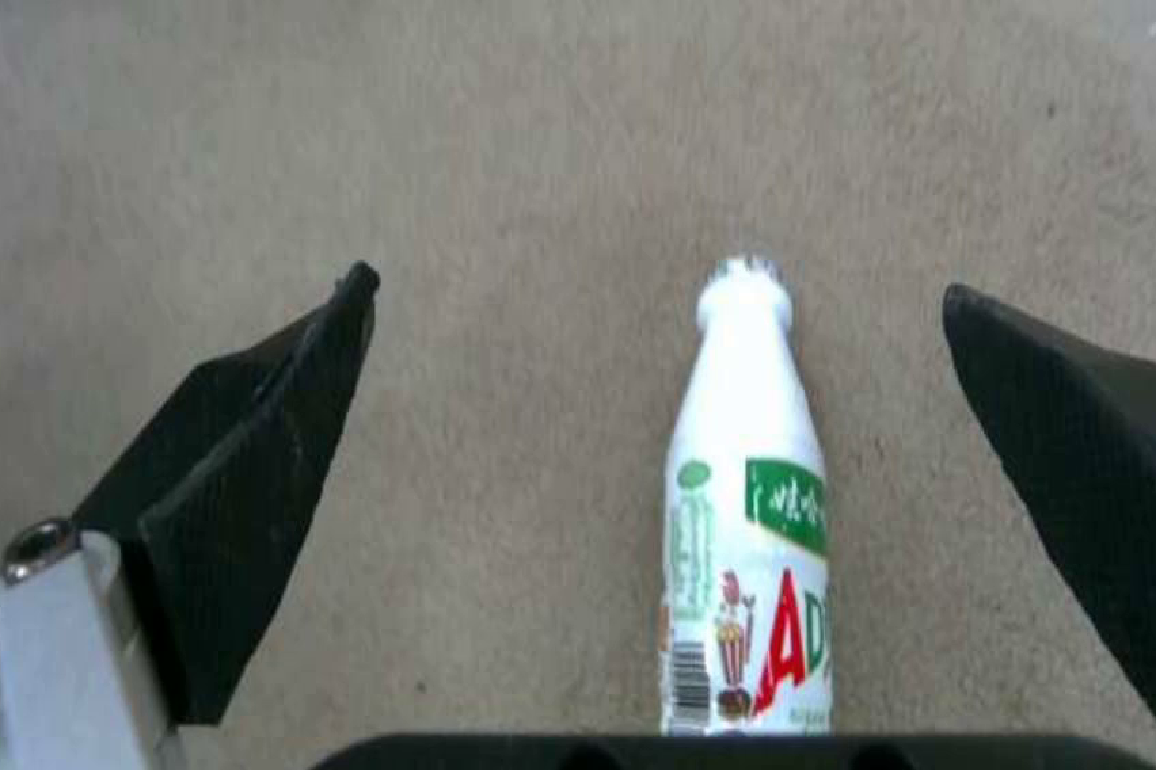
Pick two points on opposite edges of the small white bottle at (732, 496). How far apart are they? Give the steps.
True size ≈ 4.8 cm
Endpoints: (666, 498), (827, 495)
Apparent size = sqrt((827 - 666)^2 + (498 - 495)^2) = 161 px
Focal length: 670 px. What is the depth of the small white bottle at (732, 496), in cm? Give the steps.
Distance = focal length * true size / apparent size = 670 * 4.8 / 161 = 20.0 cm
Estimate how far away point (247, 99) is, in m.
0.307
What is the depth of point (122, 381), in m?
0.262
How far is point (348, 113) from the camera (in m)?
0.297
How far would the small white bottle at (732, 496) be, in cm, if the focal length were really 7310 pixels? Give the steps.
Distance = focal length * true size / apparent size = 7310 * 4.8 / 161 = 217.9 cm
